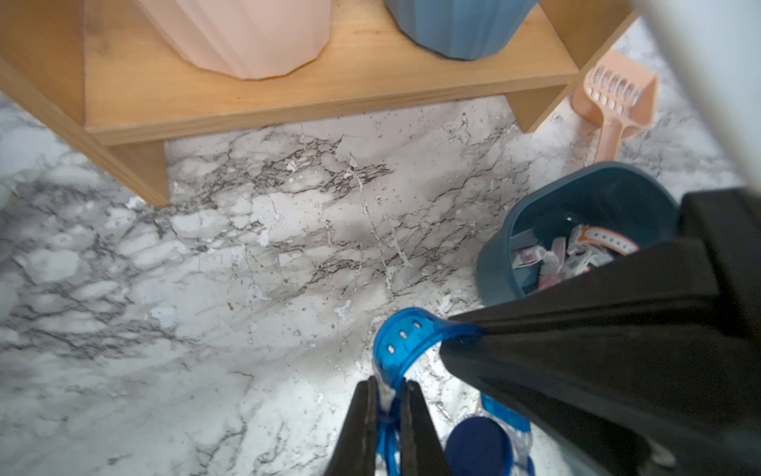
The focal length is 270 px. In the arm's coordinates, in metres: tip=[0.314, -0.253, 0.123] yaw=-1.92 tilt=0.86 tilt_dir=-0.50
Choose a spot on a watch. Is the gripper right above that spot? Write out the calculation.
Watch: at (405, 334)
Going straight down, the gripper lands at: (384, 393)
Error right in the image: about 0.006 m
Error up in the image: about 0.018 m
Image right, in the arm's axes = (cos(yaw), sin(yaw)) = (cos(-1.92), sin(-1.92)) = (-0.342, -0.940)
Image up, in the arm's axes = (-sin(yaw), cos(yaw)) = (0.940, -0.342)
Move = error right * image right + error up * image up = 0.006 * (-0.342, -0.940) + 0.018 * (0.940, -0.342) = (0.015, -0.012) m
New position = tip + move = (0.314, -0.253) + (0.015, -0.012) = (0.329, -0.265) m
Distance to move = sqrt(0.015^2 + (-0.012)^2) = 0.019 m
Lined up (within 0.02 m)? 0.019 < 0.02, so yes
